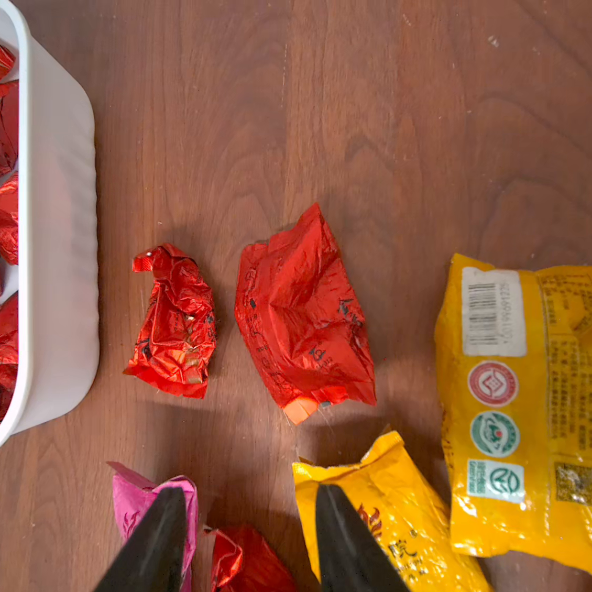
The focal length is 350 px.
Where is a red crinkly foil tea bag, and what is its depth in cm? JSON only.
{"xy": [298, 314], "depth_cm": 16.8}
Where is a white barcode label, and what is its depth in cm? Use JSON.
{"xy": [491, 290], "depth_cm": 13.9}
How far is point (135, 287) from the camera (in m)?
0.225
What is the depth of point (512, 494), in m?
0.122
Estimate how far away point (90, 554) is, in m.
0.224
